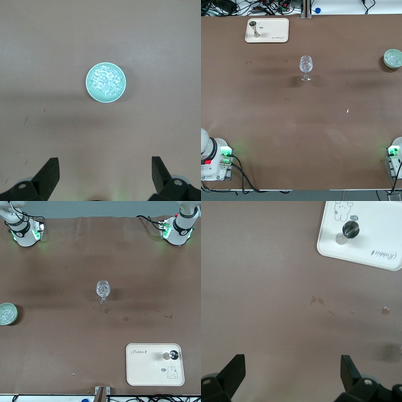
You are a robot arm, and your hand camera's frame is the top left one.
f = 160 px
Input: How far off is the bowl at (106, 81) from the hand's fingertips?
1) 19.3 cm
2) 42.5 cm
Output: 2) 42.5 cm
